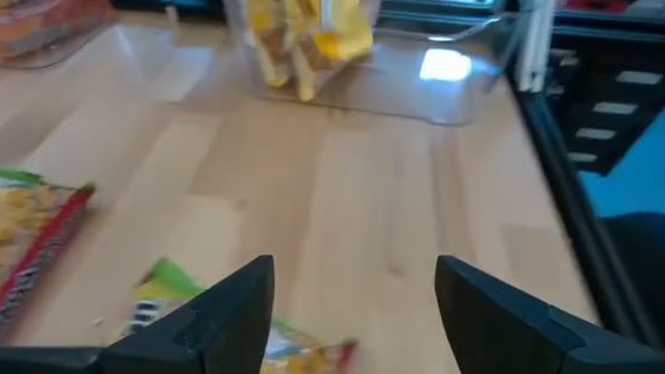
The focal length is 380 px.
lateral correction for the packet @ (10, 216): left
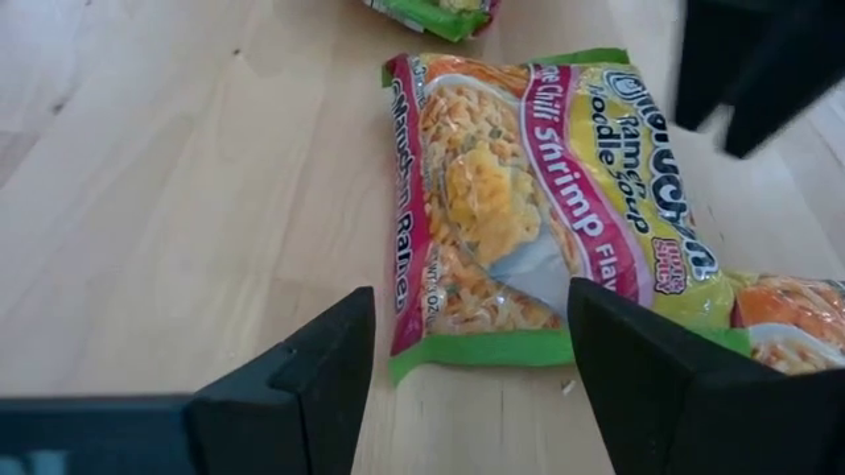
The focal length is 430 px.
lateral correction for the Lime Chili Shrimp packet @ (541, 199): right
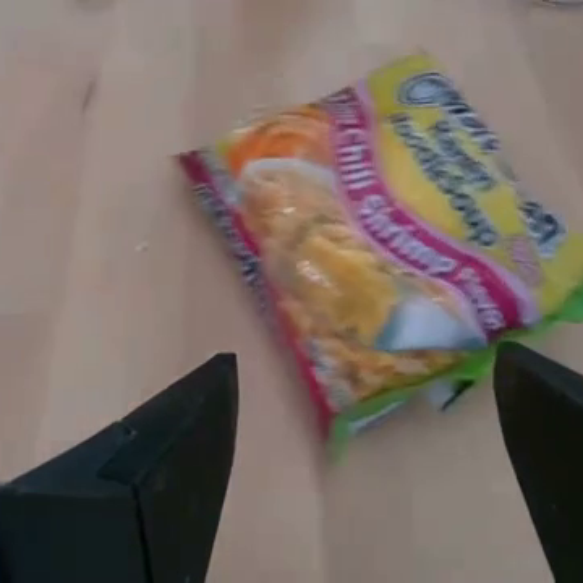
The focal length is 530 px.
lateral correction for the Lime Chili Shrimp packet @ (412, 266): right
